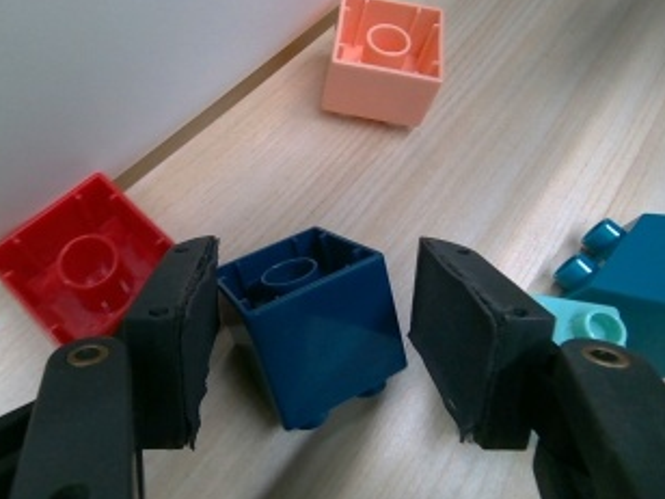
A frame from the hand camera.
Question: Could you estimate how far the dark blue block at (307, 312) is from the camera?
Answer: 8.4 centimeters or so.

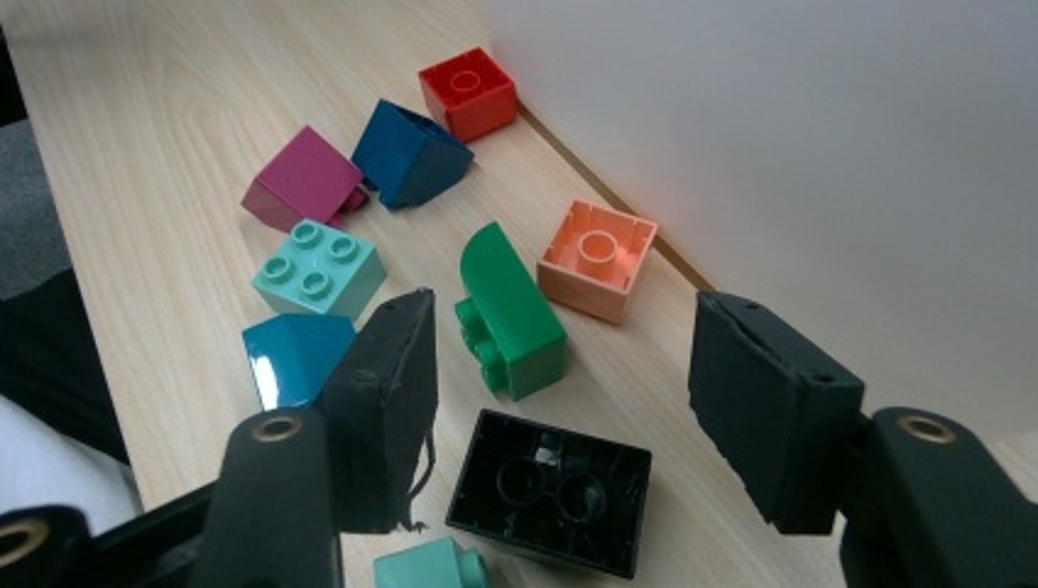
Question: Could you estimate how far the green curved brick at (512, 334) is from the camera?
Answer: 15.3 centimeters or so.

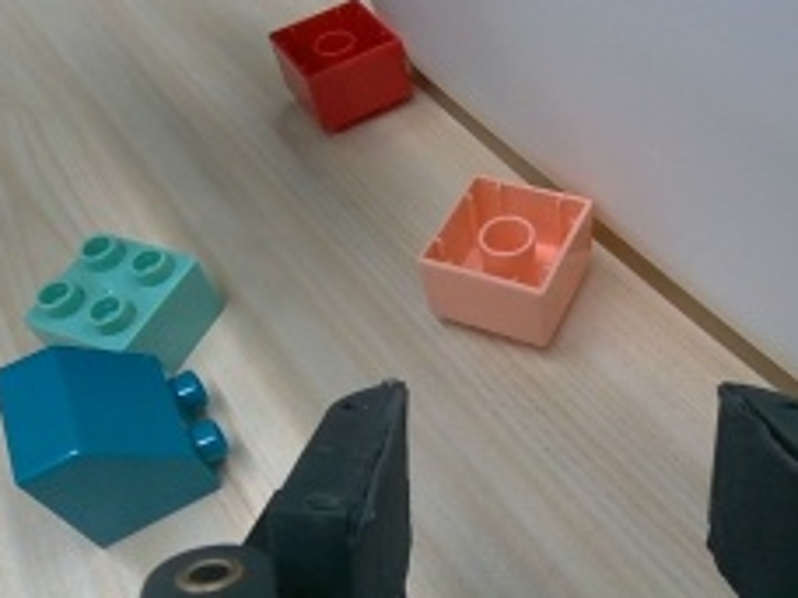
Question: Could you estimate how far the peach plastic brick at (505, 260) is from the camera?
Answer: 17.5 centimeters or so.

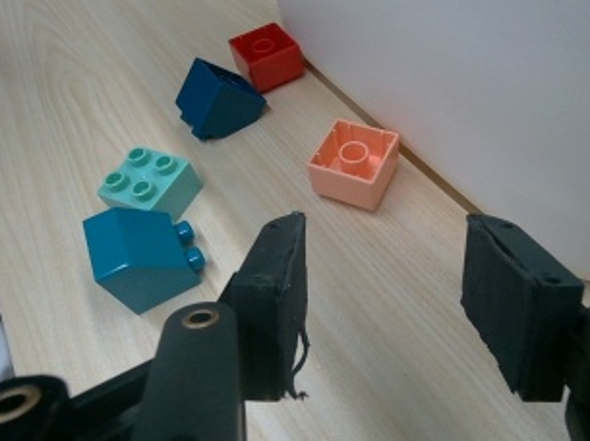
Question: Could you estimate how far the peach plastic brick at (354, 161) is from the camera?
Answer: 18.4 centimeters or so.

